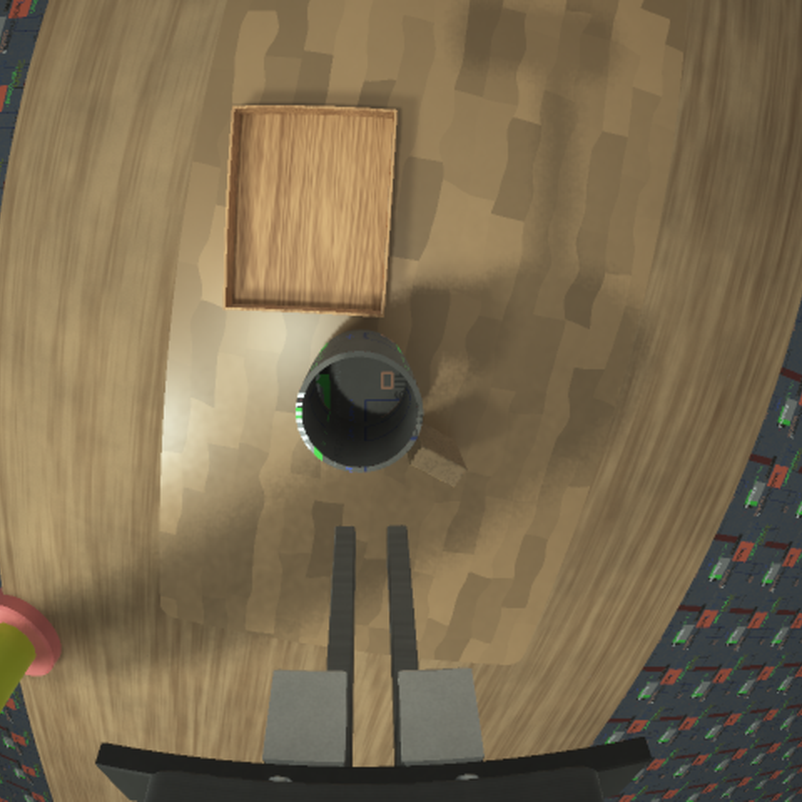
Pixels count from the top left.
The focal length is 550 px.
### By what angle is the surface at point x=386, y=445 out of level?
89 degrees

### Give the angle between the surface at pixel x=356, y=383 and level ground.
0 degrees

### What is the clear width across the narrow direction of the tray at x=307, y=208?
96 millimetres

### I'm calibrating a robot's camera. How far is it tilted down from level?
73 degrees

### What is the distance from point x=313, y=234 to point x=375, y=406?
119 millimetres

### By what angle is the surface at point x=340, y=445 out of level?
89 degrees

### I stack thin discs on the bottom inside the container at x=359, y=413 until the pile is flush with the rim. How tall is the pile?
72 millimetres

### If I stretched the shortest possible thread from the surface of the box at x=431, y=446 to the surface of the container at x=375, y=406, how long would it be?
12 millimetres

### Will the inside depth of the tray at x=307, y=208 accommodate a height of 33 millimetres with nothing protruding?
no

